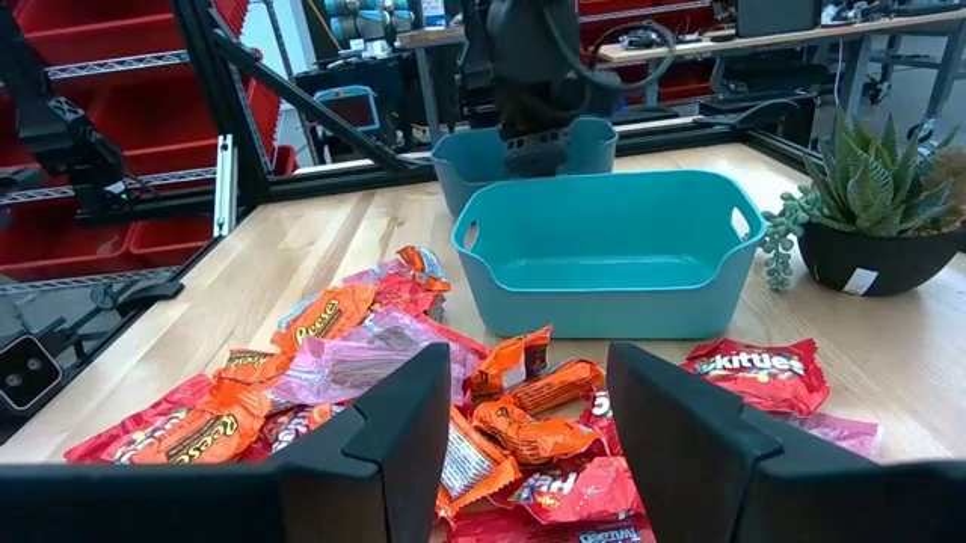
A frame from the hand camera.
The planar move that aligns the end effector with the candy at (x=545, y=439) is 1.9 cm right and 10.7 cm down.
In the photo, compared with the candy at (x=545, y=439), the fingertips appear higher.
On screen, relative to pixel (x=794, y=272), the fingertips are lower.
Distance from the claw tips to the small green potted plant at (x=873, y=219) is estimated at 31.8 cm.
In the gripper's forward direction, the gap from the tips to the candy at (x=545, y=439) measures 10.4 cm.
